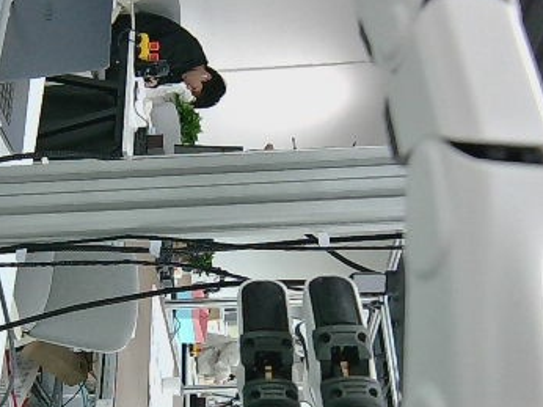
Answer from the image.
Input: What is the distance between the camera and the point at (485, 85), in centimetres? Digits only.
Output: 12.6
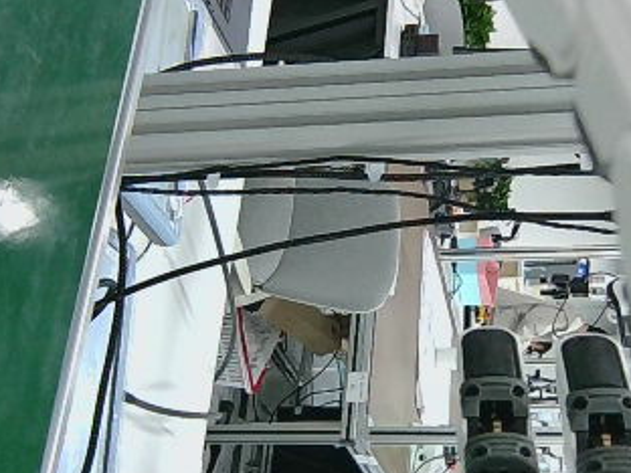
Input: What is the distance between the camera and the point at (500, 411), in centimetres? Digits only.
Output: 24.7
